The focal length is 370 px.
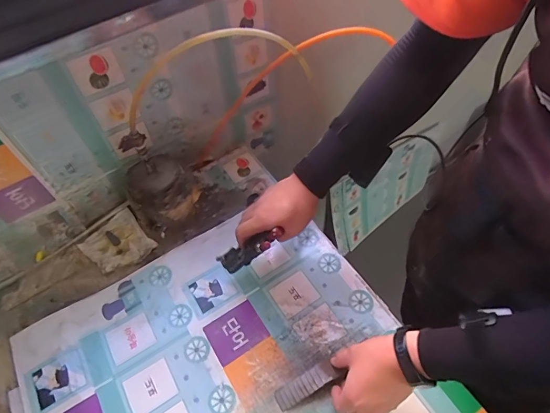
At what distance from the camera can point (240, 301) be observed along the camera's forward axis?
608 millimetres

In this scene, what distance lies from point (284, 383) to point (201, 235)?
28.7 centimetres

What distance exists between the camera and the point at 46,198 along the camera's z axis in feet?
2.001

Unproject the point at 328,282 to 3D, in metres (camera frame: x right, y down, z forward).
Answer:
(0.090, 0.126, 0.616)

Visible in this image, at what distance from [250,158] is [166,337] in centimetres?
37.4

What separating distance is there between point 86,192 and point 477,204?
61.4 centimetres

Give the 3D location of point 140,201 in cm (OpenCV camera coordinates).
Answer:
(-21.9, -0.8, 60.1)

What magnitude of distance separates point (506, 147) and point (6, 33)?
1.921ft

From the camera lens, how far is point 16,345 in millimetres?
566

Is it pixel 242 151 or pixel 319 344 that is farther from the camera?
pixel 242 151

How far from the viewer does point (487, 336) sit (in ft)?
1.217

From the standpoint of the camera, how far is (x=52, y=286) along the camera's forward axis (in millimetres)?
631

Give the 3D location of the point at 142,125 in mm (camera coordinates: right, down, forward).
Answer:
(-224, -137, 625)

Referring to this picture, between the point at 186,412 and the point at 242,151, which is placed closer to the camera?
the point at 186,412

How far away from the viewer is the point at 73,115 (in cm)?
54.1

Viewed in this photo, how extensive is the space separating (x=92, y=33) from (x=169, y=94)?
14.9 centimetres

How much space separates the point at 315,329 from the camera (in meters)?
0.574

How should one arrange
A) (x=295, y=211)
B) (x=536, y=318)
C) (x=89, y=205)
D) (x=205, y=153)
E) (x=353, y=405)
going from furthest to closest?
(x=205, y=153)
(x=89, y=205)
(x=295, y=211)
(x=353, y=405)
(x=536, y=318)

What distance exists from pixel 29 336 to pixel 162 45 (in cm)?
48.7

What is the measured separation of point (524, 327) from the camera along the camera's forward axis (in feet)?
1.162

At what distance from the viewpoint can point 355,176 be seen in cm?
53.7

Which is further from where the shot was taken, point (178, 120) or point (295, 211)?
point (178, 120)

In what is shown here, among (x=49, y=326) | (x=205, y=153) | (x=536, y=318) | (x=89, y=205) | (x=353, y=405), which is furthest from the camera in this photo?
(x=205, y=153)
